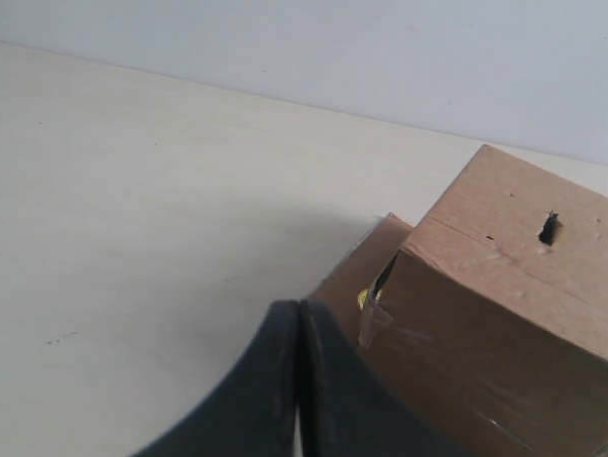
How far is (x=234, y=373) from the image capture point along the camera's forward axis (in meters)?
0.084

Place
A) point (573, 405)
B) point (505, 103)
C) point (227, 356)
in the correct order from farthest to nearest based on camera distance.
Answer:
point (505, 103), point (227, 356), point (573, 405)

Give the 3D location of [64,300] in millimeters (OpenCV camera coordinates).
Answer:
(-160, 48, 336)

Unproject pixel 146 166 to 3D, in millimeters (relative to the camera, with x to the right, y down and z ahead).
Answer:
(-152, -59, 475)

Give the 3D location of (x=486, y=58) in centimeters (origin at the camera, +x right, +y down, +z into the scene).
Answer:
(23.2, -21.7, 62.9)

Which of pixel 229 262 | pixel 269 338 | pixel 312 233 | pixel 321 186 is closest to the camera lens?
pixel 269 338

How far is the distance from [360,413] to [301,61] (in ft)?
2.003

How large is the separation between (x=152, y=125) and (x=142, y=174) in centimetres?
9.8

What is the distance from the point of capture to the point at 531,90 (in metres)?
0.657

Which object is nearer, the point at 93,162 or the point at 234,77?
the point at 93,162

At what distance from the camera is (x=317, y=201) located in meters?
0.491

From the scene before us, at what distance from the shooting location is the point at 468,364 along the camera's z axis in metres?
0.286

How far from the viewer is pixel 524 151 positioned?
70.7cm

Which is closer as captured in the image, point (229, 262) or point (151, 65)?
point (229, 262)

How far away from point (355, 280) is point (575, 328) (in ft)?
0.555

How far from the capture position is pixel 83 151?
18.65 inches

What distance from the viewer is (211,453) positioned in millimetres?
61

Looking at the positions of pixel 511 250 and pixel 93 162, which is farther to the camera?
pixel 93 162

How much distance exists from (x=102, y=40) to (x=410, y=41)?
1.279ft

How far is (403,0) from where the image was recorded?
1.917 ft

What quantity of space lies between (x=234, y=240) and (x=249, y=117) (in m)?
0.239

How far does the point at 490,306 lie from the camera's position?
264mm

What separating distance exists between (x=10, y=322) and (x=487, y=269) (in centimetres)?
28.9
